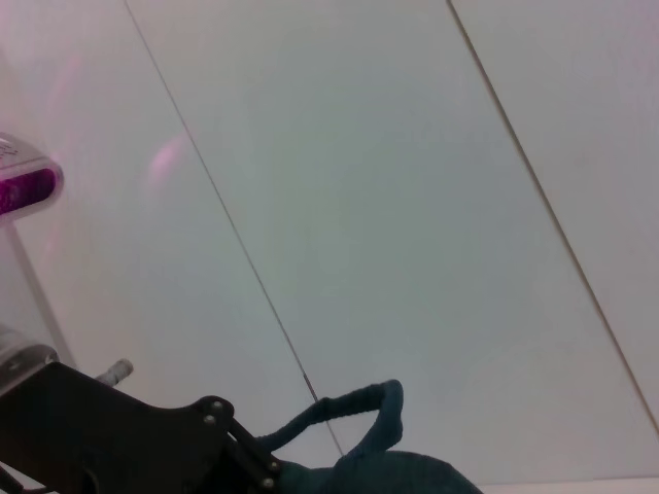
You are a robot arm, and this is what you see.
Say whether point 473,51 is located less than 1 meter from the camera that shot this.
yes
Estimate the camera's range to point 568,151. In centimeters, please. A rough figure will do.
~45 centimeters
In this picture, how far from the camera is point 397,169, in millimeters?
~558 millimeters
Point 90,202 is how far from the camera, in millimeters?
~1016 millimeters
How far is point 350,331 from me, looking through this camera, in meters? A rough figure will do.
~0.67 meters
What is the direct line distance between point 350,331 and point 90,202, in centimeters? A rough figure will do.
~56 centimeters
